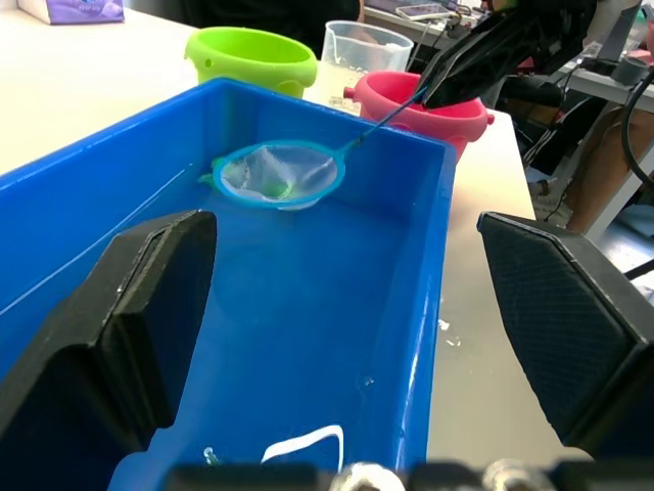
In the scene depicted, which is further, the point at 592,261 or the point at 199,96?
the point at 199,96

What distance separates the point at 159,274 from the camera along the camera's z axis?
0.062 metres

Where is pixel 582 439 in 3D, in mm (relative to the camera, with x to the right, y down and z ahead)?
(42, 32, 66)

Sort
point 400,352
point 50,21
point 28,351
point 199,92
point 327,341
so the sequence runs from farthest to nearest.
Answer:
1. point 50,21
2. point 199,92
3. point 327,341
4. point 400,352
5. point 28,351

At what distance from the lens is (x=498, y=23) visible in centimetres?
22.2

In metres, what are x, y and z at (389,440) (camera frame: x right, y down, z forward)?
(0.019, 0.060, 0.123)

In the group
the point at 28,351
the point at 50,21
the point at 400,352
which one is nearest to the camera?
the point at 28,351

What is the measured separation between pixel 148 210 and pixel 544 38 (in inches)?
10.25

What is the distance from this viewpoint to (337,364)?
21.3cm

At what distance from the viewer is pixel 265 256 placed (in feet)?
0.909

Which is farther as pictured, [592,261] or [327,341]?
[327,341]

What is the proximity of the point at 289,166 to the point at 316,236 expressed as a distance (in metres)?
0.076

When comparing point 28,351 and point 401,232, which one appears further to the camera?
point 401,232

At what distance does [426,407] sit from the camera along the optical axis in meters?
0.131

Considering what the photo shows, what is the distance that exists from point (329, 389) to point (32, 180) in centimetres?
17.2

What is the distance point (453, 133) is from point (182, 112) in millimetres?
205

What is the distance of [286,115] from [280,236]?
104 millimetres

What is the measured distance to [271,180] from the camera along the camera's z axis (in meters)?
0.234

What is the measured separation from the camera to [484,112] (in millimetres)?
334

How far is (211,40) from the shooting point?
0.393m

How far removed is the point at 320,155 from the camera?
9.55 inches

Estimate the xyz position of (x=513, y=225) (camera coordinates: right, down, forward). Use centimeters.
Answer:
(3.9, -0.4, 8.4)

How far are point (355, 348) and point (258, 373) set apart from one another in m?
0.055
